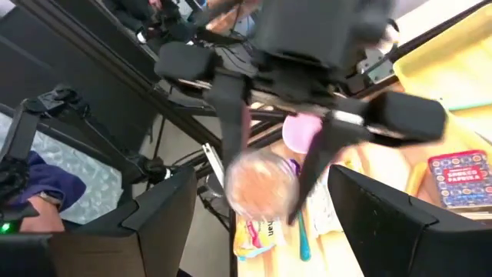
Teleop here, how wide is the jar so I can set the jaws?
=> 3.8 cm
